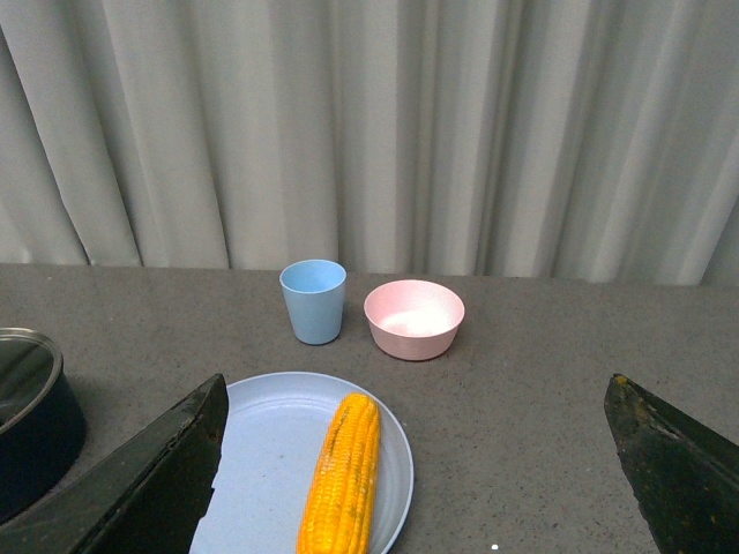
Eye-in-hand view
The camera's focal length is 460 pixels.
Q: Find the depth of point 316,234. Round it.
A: ~70 centimeters
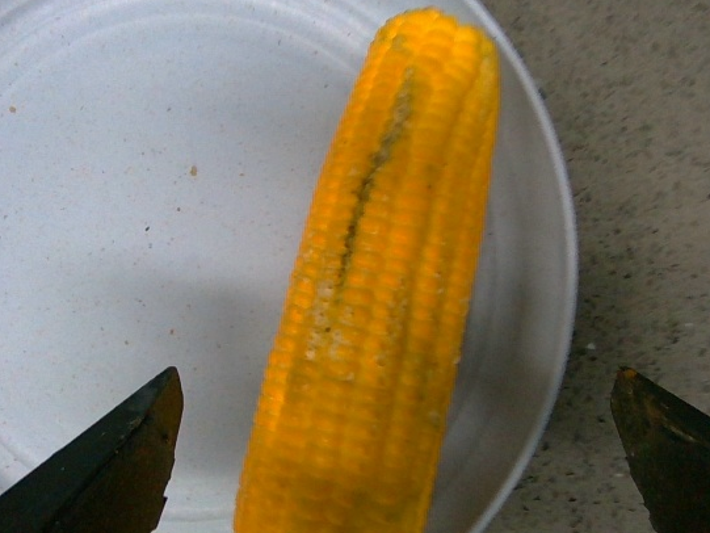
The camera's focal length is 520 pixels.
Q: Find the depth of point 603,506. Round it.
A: ~17 centimeters
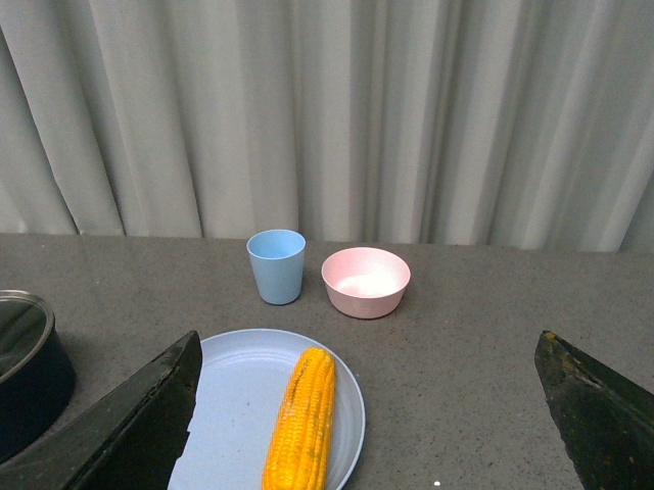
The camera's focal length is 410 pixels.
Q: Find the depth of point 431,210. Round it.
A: ~72 centimeters
